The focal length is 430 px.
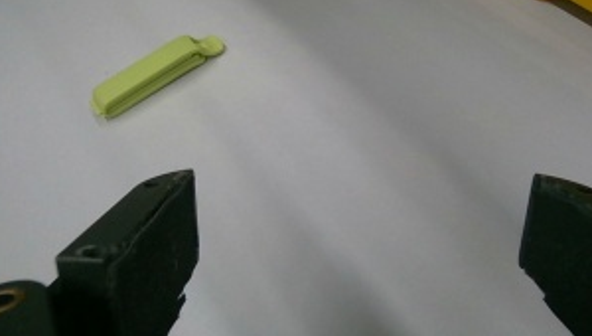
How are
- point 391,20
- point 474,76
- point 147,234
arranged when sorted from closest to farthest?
1. point 147,234
2. point 474,76
3. point 391,20

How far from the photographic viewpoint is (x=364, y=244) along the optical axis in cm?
15.8

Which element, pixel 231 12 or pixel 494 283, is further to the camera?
pixel 231 12

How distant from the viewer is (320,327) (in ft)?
0.473

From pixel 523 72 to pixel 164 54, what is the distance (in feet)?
0.548

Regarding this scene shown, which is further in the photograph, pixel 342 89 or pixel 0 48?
pixel 0 48

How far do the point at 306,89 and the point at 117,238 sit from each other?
0.143 metres

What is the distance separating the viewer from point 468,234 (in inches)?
6.09

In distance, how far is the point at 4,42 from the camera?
0.238 m

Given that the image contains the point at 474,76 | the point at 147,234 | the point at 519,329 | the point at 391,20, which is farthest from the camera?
the point at 391,20

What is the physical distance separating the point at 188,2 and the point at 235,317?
17.4 cm

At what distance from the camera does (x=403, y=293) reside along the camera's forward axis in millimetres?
147

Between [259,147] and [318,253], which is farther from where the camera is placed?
[259,147]

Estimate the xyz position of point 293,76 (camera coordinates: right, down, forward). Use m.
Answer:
(-0.001, -0.044, 0.203)

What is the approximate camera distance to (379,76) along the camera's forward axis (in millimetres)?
198

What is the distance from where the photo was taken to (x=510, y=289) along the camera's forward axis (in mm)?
143

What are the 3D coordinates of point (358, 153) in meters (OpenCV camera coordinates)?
(0.026, -0.006, 0.178)

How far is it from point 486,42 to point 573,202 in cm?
15.0

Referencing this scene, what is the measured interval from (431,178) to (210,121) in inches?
3.90

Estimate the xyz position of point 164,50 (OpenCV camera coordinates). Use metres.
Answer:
(-0.062, -0.056, 0.206)

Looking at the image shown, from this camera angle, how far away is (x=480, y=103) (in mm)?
184

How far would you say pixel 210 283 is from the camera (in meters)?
0.156

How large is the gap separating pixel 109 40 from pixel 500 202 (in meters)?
0.206
